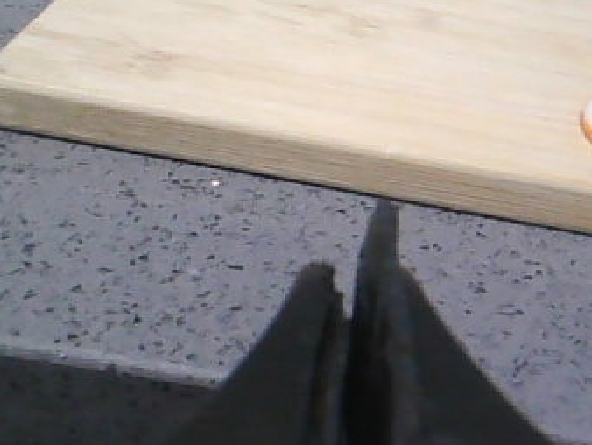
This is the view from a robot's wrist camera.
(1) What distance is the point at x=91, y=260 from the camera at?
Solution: 22 cm
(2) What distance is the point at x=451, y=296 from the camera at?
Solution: 22 cm
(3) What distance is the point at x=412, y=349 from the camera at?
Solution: 9 cm
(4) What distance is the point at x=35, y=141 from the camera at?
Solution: 25 cm
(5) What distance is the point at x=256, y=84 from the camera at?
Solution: 26 cm
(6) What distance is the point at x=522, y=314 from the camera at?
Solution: 22 cm
